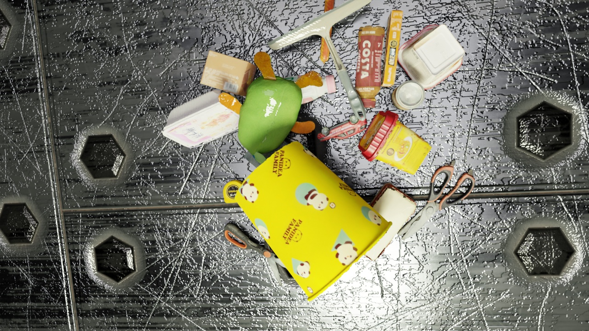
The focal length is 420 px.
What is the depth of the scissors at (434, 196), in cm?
97.7
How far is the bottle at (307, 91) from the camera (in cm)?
96.9
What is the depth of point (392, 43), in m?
0.907
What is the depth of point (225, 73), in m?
0.930
